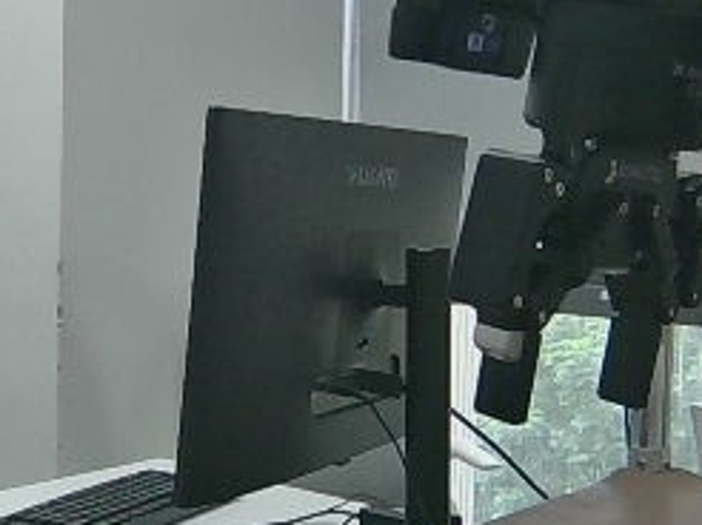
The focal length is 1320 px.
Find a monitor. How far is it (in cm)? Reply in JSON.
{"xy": [323, 235], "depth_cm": 116.0}
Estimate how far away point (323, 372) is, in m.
1.186
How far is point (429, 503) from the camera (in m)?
1.215
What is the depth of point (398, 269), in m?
1.289
